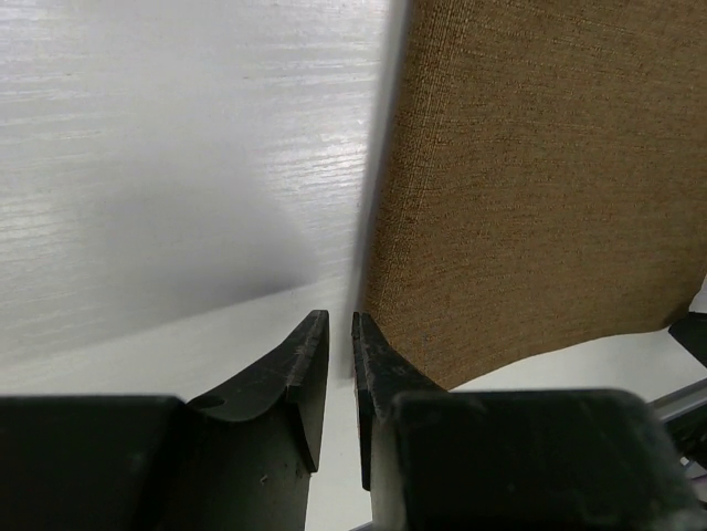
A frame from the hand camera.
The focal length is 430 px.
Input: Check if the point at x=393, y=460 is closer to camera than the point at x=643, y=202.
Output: Yes.
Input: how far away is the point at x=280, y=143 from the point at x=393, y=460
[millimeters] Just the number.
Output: 115
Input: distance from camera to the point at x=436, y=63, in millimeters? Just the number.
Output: 134
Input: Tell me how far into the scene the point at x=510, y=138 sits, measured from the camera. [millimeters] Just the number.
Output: 160
